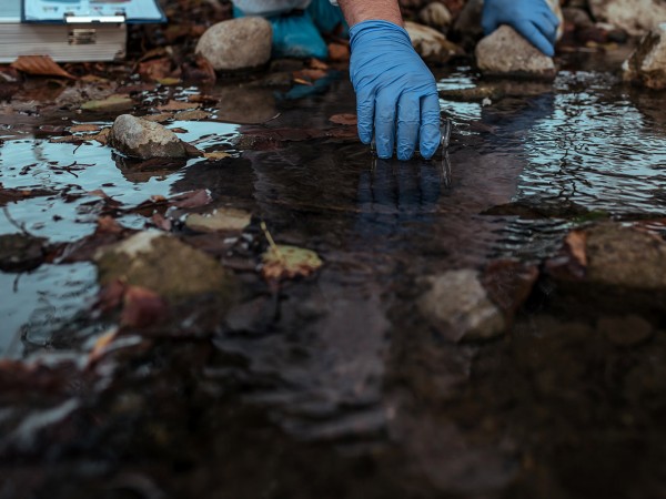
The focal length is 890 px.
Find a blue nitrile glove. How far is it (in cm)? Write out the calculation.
Position in the image: (393, 91)
Edge pixels: (370, 21), (412, 155)
Span in the image = sqrt((412 - 370)^2 + (155 - 21)^2) = 140 px
Actual span: about 15.8 cm
Distance = focal length * actual span / span in the image = 890 * 15.8 / 140 = 100.4 cm
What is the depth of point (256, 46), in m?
1.456
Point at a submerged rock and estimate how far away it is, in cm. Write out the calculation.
Position in the image: (163, 267)
Edge pixels: (97, 254), (232, 283)
Span in the image = sqrt((232 - 97)^2 + (283 - 254)^2) = 138 px
Actual span: about 10.9 cm
Distance = focal length * actual span / span in the image = 890 * 10.9 / 138 = 70.3 cm
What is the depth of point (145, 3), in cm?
140.1
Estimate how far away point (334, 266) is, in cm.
74.3
